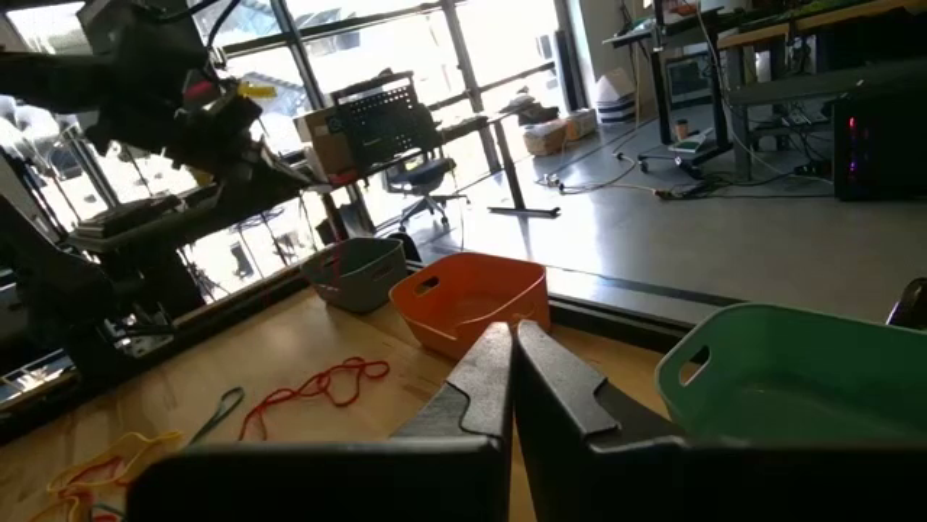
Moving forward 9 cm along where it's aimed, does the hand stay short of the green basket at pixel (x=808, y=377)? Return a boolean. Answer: true
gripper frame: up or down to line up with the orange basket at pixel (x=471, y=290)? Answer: down
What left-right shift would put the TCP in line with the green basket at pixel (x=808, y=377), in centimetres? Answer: 18.7 cm to the right
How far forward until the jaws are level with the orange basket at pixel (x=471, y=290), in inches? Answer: 14.9 in
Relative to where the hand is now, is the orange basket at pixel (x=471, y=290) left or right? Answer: left
